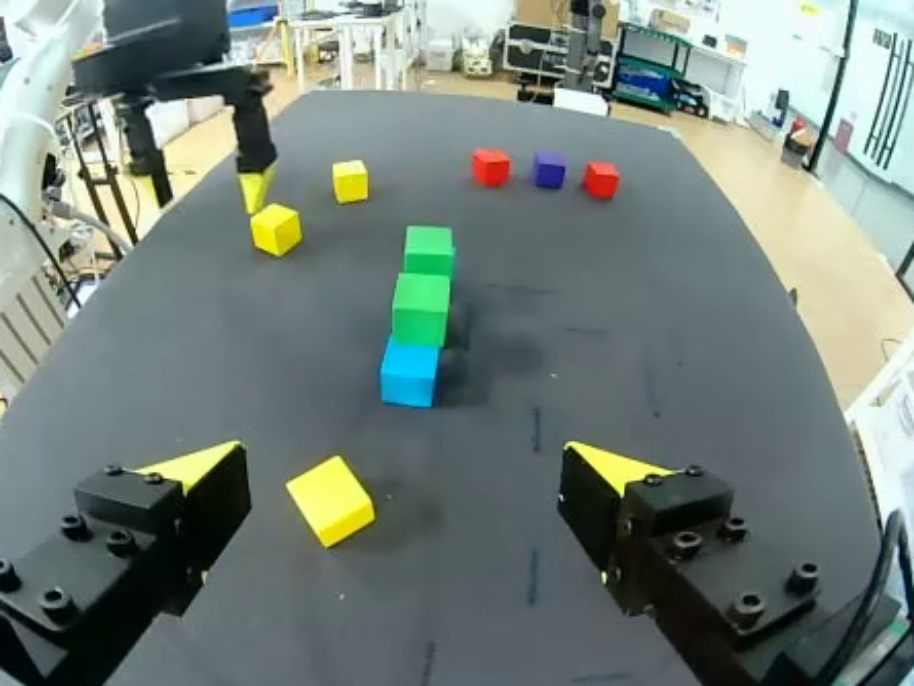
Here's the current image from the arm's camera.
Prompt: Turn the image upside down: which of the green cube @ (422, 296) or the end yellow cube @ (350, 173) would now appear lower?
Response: the end yellow cube

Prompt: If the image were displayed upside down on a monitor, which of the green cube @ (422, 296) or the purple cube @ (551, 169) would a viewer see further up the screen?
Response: the green cube

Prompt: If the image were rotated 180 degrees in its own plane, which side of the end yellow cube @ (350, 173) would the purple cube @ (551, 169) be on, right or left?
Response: left

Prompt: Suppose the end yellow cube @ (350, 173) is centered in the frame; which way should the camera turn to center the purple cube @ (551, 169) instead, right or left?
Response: right

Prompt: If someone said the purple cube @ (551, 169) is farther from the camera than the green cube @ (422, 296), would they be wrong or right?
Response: right

